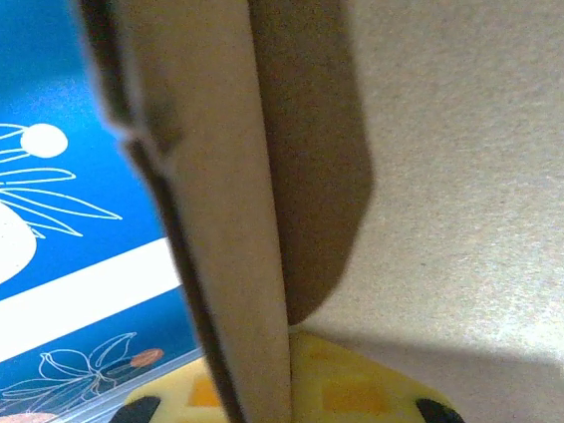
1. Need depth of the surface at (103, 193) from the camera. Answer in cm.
41.5 centimetres.
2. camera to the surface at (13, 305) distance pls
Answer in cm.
46.9 centimetres.
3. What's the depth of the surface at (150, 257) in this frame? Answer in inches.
20.7 inches.
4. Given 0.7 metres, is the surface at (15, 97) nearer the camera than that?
Yep.
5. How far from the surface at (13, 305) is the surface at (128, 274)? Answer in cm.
13.4 centimetres.
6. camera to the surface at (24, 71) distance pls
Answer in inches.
11.8 inches.
